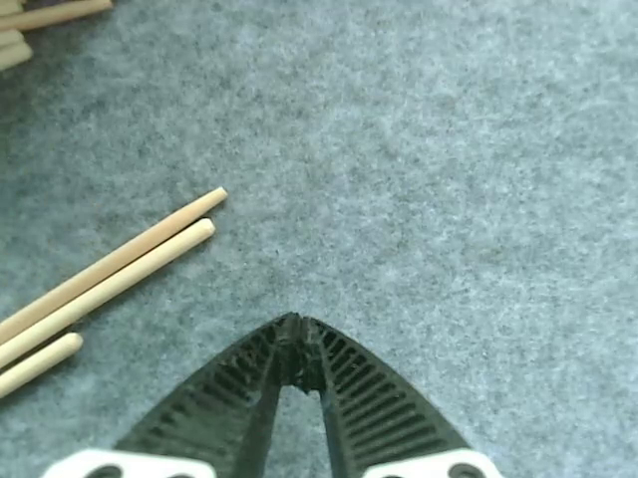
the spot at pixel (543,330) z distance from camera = 13.7 cm
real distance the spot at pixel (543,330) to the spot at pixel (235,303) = 9.4 cm
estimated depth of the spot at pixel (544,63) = 15.1 cm
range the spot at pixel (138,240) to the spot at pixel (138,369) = 3.9 cm
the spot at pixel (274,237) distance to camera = 14.2 cm
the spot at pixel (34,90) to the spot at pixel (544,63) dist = 17.2 cm
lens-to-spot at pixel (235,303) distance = 13.9 cm
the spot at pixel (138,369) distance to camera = 13.6 cm
